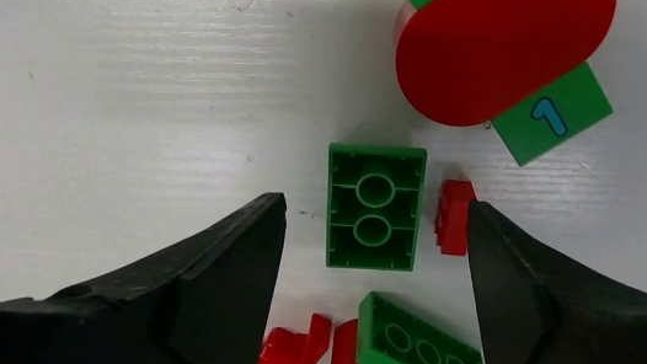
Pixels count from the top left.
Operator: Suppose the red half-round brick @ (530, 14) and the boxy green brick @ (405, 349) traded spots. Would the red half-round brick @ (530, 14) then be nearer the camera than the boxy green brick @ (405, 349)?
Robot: no
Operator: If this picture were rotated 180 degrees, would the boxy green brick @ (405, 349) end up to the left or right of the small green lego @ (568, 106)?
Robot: right
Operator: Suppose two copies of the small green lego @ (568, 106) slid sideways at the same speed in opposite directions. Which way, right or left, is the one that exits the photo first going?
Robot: right
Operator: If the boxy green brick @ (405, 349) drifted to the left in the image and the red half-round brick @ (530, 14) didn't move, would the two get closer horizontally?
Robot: no
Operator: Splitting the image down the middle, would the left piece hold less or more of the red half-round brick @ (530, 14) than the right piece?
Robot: less
